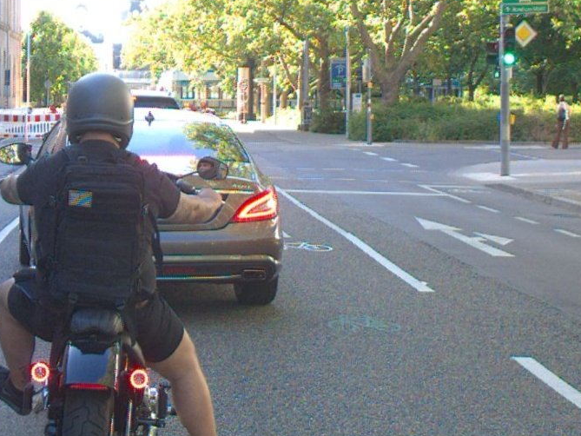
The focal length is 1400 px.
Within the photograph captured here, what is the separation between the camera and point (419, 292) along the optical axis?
11.7 metres

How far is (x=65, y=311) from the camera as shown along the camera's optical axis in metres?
5.01

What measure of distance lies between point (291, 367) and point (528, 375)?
1352 millimetres

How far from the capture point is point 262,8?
78.2 metres

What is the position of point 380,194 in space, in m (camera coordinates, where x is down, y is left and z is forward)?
(-0.39, -1.53, 24.28)

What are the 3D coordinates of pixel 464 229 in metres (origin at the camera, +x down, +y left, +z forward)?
(0.13, -2.12, 17.57)

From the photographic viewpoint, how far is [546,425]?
6.99 m

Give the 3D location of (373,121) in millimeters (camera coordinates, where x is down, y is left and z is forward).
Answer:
(-3663, -3299, 56085)

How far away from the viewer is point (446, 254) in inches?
586

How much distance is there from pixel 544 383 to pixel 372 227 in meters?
9.29

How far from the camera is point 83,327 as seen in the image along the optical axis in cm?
513

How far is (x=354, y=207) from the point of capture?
21.3m

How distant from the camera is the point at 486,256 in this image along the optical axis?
14631 mm

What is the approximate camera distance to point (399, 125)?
55177 mm
